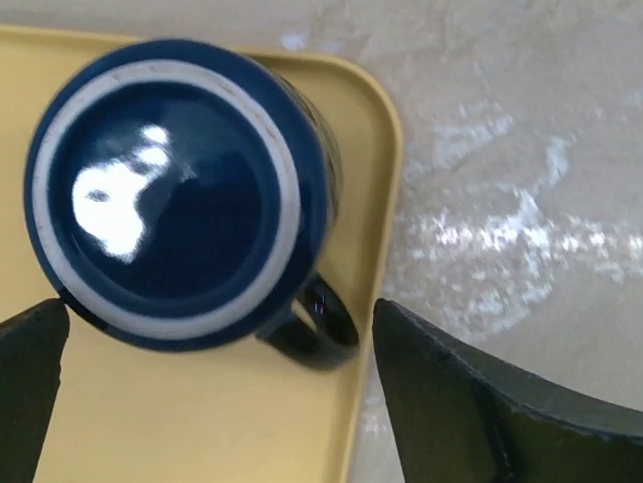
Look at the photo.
Suppose the arm on whichever side of the frame is closer handles the dark blue mug. Is that the left-side arm? -> yes
Which of the image's two halves, left or right, should you print if you want the part of the yellow tray at (216, 428) out of the print? -> right
If you swept your gaze across the photo from one side edge to the other, which edge, left or right, should you start from to reach the dark blue mug as late as possible? -> right
